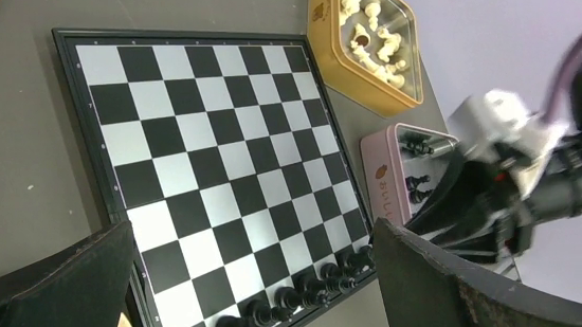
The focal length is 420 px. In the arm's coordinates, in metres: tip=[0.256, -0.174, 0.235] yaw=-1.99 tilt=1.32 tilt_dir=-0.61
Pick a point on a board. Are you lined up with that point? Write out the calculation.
Board: pixel (216, 147)
Spot straight below the gripper: (83, 290)
Gap right in the picture ~ 0.096 m
Gap up in the picture ~ 0.138 m
Picture right, in the arm's axes = (cos(yaw), sin(yaw)) = (cos(-1.99), sin(-1.99)) = (-0.407, -0.913)
Picture up, in the arm's axes = (-sin(yaw), cos(yaw)) = (0.913, -0.407)
Move = gap right * picture right + gap up * picture up = 0.096 * (-0.407, -0.913) + 0.138 * (0.913, -0.407) = (0.087, -0.144) m
Target = tip + move = (0.256, -0.174) + (0.087, -0.144) = (0.343, -0.318) m
Length of the move = sqrt(0.087**2 + (-0.144)**2) = 0.168 m
Lined up (within 0.02 m)? 0.168 >= 0.02, so no
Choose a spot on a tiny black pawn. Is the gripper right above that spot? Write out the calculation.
Tiny black pawn: pixel (287, 297)
Spot straight below the gripper: (83, 290)
Gap right in the picture ~ 0.179 m
Gap up in the picture ~ 0.004 m
Picture right, in the arm's axes = (cos(yaw), sin(yaw)) = (cos(-1.99), sin(-1.99)) = (-0.407, -0.913)
Picture up, in the arm's axes = (-sin(yaw), cos(yaw)) = (0.913, -0.407)
Move = gap right * picture right + gap up * picture up = 0.179 * (-0.407, -0.913) + 0.004 * (0.913, -0.407) = (-0.069, -0.165) m
Target = tip + move = (0.256, -0.174) + (-0.069, -0.165) = (0.187, -0.339) m
Length of the move = sqrt((-0.069)**2 + (-0.165)**2) = 0.179 m
Lined up (within 0.02 m)? 0.179 >= 0.02, so no
